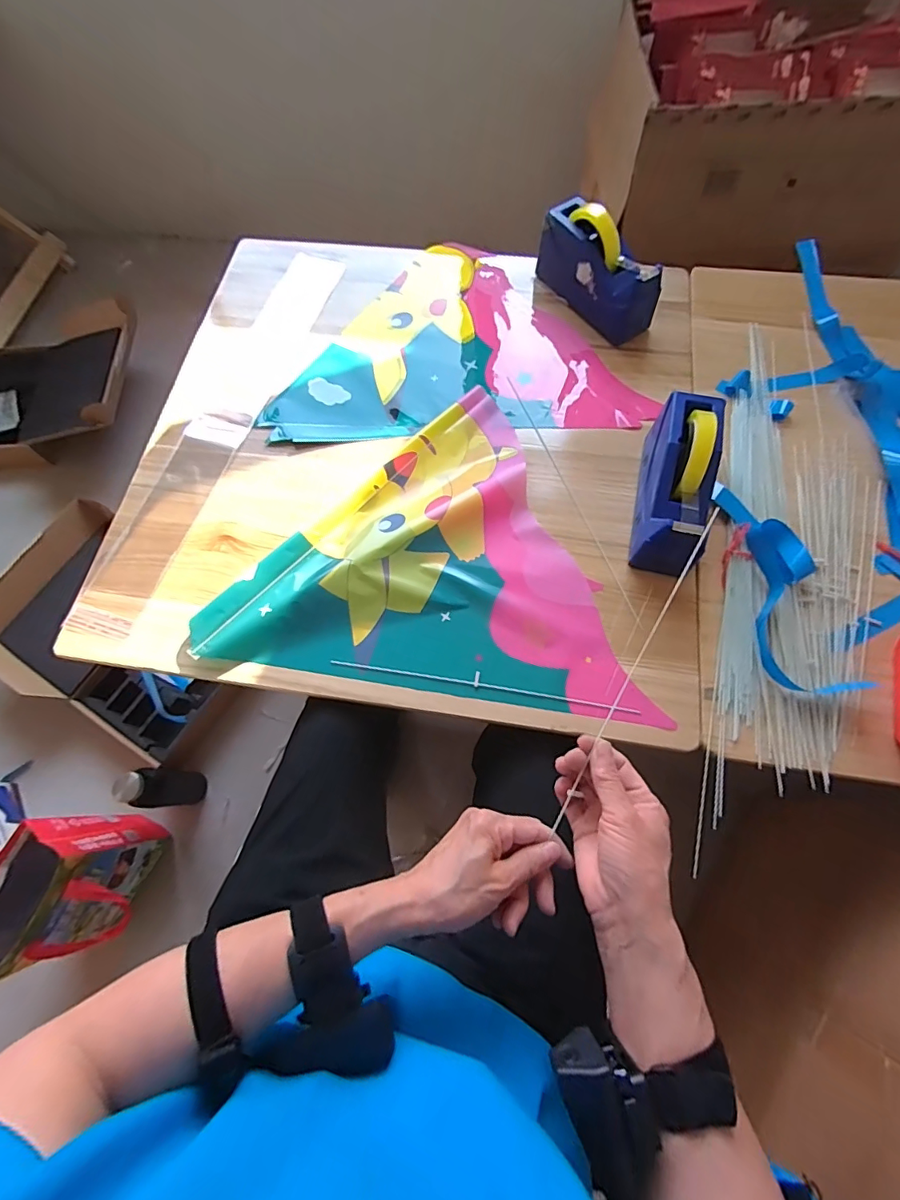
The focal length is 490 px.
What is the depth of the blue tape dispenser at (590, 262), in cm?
73.0
